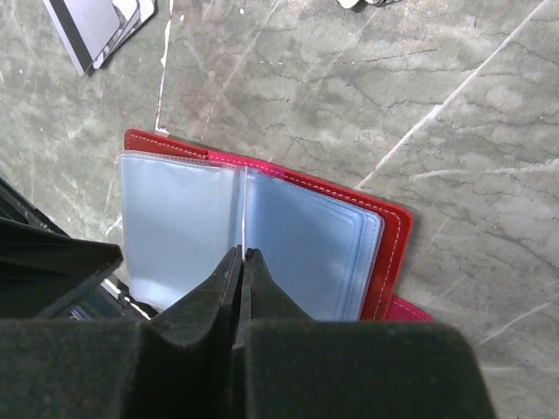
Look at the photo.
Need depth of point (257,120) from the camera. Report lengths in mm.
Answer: Looks like 177 millimetres.
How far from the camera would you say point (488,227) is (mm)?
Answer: Somewhere near 139 millimetres.
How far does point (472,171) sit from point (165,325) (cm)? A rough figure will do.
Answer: Best guess: 12 centimetres.
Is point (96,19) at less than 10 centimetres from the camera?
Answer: Nope
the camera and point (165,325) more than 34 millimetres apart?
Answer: Yep
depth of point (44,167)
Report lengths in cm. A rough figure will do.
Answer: Roughly 30 centimetres.
